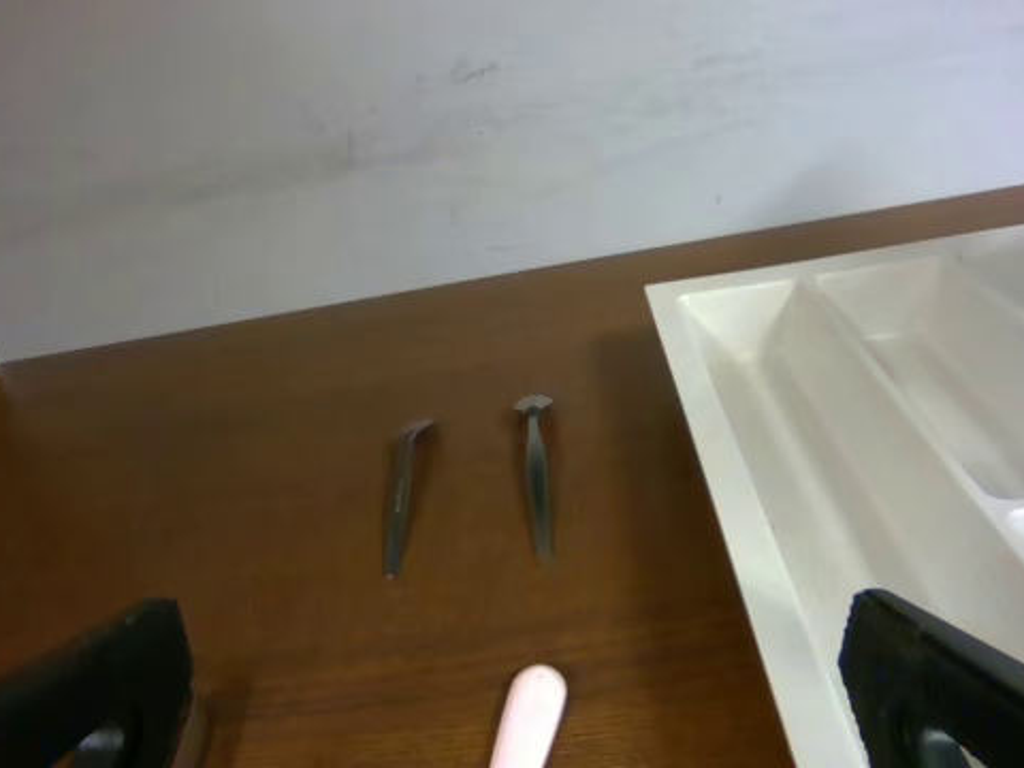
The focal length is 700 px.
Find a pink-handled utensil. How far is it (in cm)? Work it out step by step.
Position in the image: (534, 705)
Endpoints: (503, 711), (556, 727)
Size in pixels = √((556 - 503)² + (727 - 711)²) = 55 px
Real size ≈ 2.0 cm
Distance = focal length × real size / size in pixels = 700 × 2.0 / 55 = 25.5 cm
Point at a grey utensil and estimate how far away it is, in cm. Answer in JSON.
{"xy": [534, 404], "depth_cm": 43.2}
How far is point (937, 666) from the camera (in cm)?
7.4
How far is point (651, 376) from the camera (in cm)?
43.7
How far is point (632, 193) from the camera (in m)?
0.585
